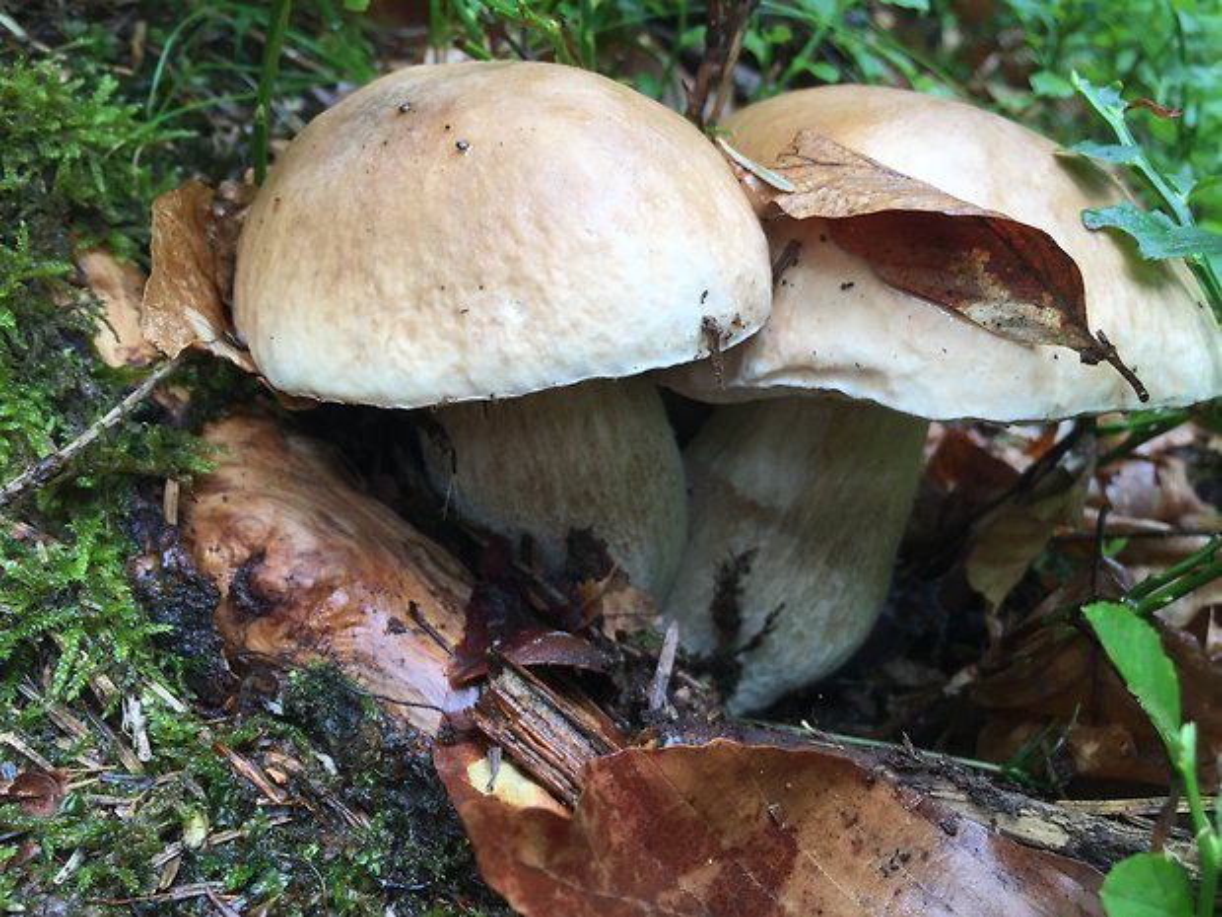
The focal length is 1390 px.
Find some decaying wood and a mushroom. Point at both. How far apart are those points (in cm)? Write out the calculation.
Decaying wood: at (1006, 811), depth ≈ 23.7 cm
Mushroom: at (511, 290), depth ≈ 22.7 cm
Gap in the image plane ≈ 12.0 cm
Depth gap = 23.7 - 22.7 = 1.0 cm
Total distance = sqrt(gap in the image plane^2 + depth gap^2) = sqrt(12.0^2 + 1.0^2) = 12.0 cm
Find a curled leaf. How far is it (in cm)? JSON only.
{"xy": [947, 247], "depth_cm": 24.7}
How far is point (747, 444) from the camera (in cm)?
31.1
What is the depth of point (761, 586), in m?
0.316
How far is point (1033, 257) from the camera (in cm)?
24.2
